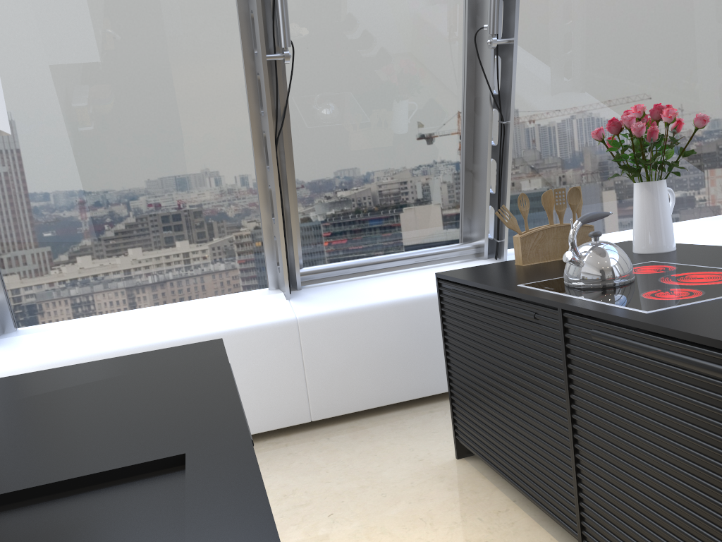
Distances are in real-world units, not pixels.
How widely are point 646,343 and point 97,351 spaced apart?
8.35 feet

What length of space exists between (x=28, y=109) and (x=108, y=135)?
1.23 ft

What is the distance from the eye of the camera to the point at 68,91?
3.09m

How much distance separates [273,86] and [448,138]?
111 centimetres

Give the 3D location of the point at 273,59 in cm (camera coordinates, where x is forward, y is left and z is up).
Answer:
(306, 43, 103)

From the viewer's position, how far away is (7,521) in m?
0.91

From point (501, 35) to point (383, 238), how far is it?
137 cm

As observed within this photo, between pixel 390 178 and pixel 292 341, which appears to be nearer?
pixel 292 341

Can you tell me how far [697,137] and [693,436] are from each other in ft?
11.6

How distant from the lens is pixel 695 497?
4.68 ft

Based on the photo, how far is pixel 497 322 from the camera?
7.34 ft

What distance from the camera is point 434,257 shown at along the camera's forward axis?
387 centimetres

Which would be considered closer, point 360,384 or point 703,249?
point 703,249

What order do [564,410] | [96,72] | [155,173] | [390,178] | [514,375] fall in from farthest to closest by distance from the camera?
[390,178] > [155,173] > [96,72] > [514,375] > [564,410]

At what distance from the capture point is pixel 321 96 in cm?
346

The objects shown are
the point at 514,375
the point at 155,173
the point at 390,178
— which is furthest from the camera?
the point at 390,178

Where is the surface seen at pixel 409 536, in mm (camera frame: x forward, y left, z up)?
(2261, -175, -957)

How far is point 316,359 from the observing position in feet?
11.0

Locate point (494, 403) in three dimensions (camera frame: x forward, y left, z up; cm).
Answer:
(237, -51, -50)

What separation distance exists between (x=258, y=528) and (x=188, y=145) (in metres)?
2.88

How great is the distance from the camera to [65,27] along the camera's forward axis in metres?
2.99

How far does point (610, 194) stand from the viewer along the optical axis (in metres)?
4.26

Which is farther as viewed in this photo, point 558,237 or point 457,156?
point 457,156
